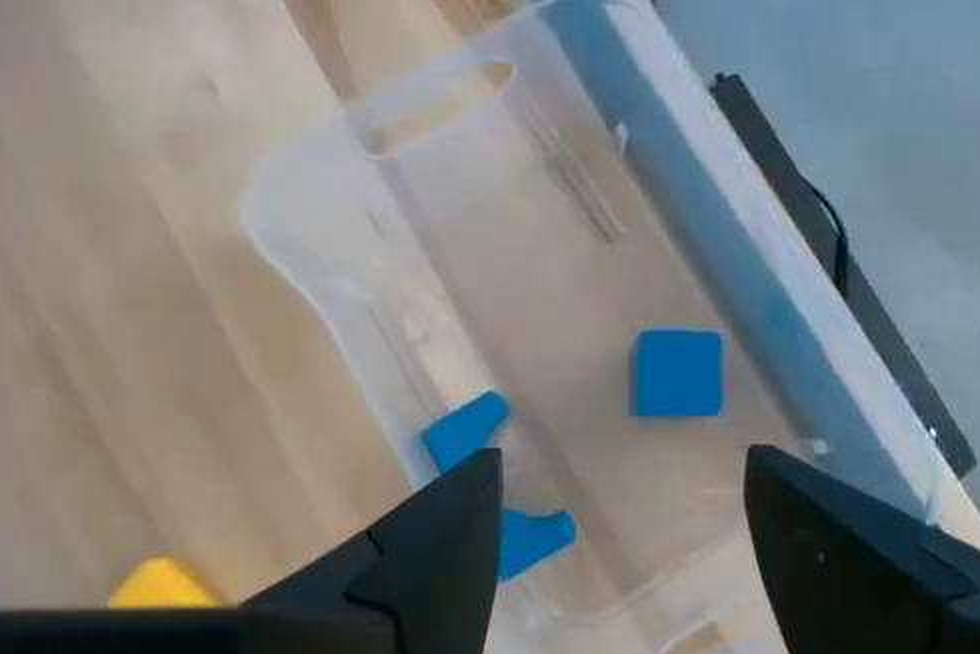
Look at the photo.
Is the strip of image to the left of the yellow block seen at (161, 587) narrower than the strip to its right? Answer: yes
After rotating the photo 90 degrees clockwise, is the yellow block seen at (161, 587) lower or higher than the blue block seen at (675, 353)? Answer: higher
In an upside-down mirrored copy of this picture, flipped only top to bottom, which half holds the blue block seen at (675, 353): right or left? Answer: right
